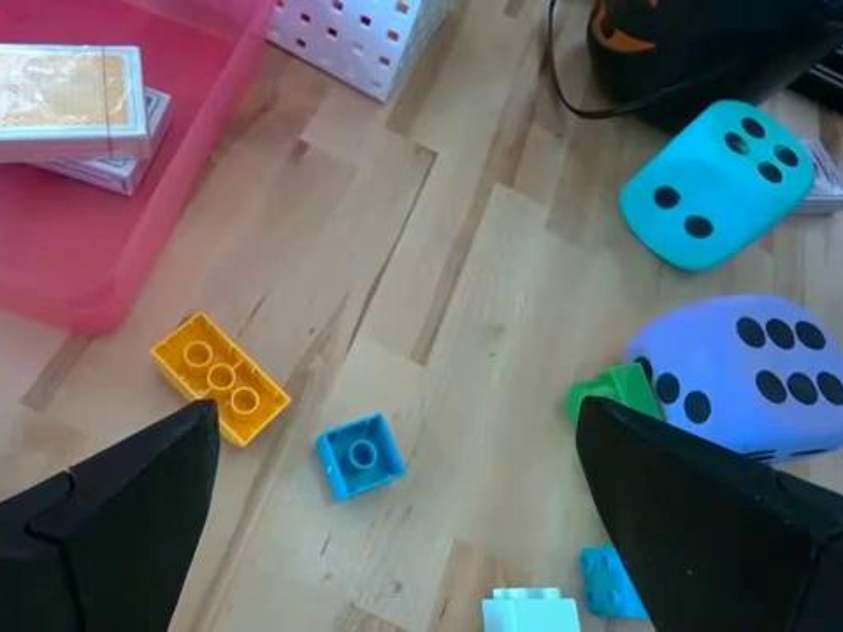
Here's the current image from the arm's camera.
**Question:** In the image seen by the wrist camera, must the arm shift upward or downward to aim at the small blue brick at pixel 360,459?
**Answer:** down

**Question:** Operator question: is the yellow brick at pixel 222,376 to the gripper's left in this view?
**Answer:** yes

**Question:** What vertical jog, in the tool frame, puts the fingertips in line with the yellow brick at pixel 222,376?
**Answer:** down by 65 millimeters

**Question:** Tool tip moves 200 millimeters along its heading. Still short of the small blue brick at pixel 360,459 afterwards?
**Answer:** no

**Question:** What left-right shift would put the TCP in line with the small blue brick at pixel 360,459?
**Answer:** left by 6 millimeters

